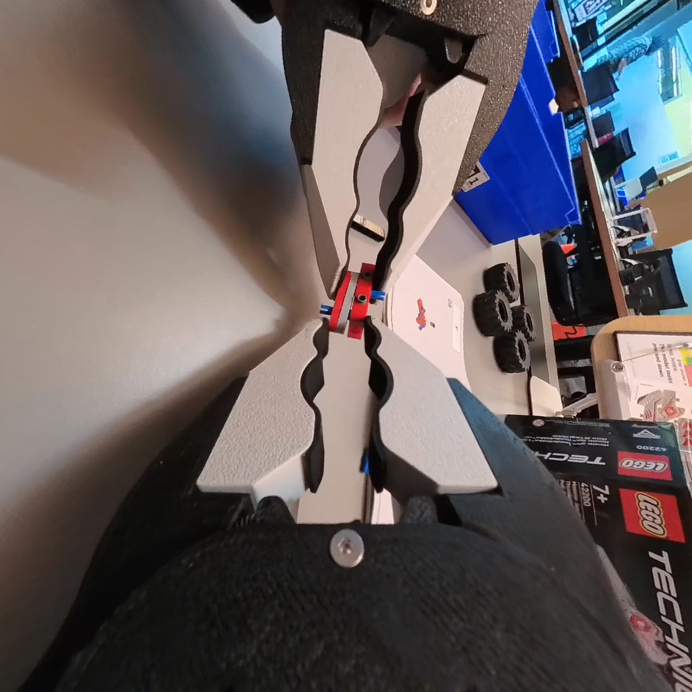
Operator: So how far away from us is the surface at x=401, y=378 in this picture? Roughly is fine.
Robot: The camera is separated from the surface at x=401, y=378 by 4 in.
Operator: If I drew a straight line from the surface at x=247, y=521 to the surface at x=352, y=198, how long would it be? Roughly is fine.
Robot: In the real scene, the surface at x=247, y=521 and the surface at x=352, y=198 are separated by 5 in, point to point.
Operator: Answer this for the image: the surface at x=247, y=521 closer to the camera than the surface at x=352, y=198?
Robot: Yes
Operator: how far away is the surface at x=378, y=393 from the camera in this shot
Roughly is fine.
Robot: Relative to the camera, the surface at x=378, y=393 sits at a depth of 4 in.
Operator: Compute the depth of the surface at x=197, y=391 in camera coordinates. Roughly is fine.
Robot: The camera sees the surface at x=197, y=391 at a depth of 5 in.
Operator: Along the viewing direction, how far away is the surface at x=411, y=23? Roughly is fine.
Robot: In this image, the depth of the surface at x=411, y=23 is roughly 4 in.
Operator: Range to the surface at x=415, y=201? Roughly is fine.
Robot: The z-distance from the camera to the surface at x=415, y=201 is 5 in.
